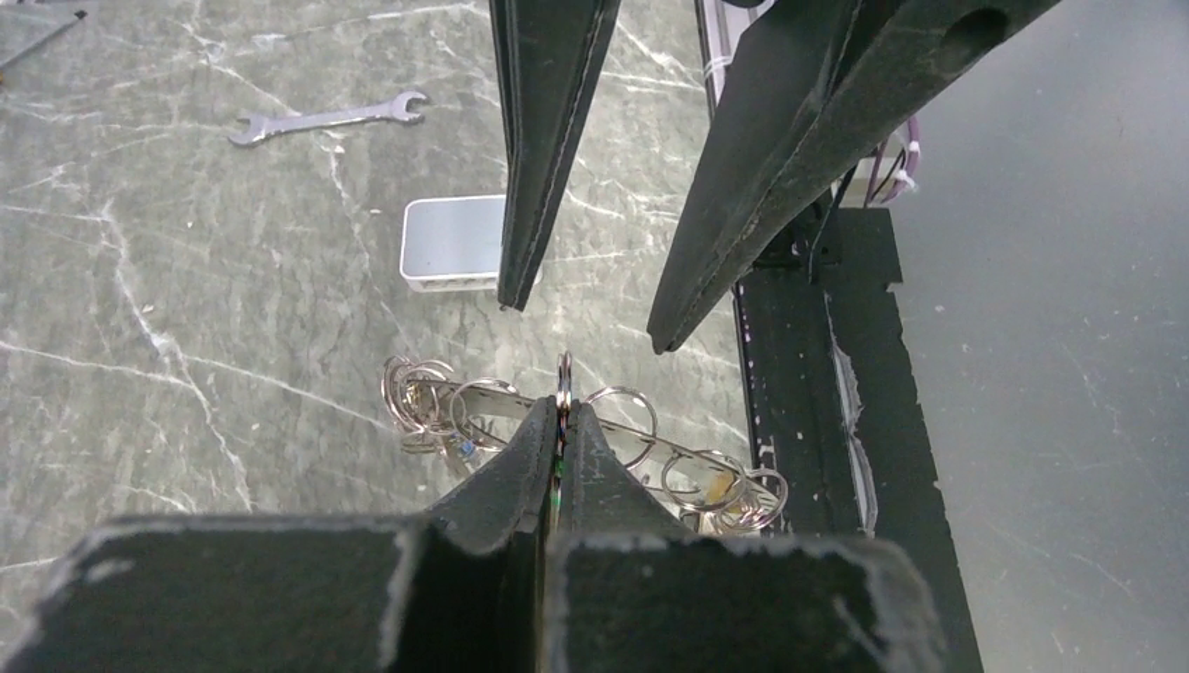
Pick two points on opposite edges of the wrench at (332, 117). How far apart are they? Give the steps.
Real span: about 14.6 cm
Endpoints: (242, 131), (408, 107)
Span in pixels = sqrt((408 - 242)^2 + (131 - 107)^2) = 168 px
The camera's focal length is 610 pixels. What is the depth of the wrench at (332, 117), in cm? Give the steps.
Distance from the camera = focal length * real span / span in pixels = 610 * 14.6 / 168 = 53.0 cm
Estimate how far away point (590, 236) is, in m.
0.477
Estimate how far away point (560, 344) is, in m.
0.444
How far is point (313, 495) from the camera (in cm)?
40.8
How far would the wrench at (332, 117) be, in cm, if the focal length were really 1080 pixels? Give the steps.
Distance from the camera = focal length * real span / span in pixels = 1080 * 14.6 / 168 = 93.9 cm
